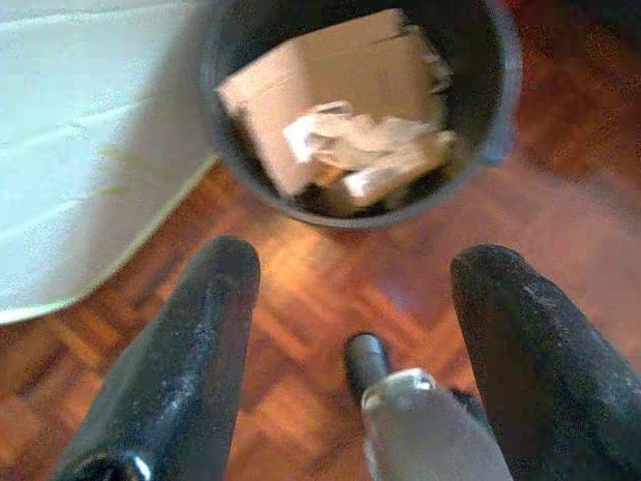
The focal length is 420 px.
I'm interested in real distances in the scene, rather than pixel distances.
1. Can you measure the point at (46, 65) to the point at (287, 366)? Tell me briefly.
Estimated: 50.8 cm.
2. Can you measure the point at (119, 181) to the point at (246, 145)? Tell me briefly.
Estimated: 17.2 cm.
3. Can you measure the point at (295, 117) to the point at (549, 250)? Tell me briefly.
Estimated: 44.2 cm.
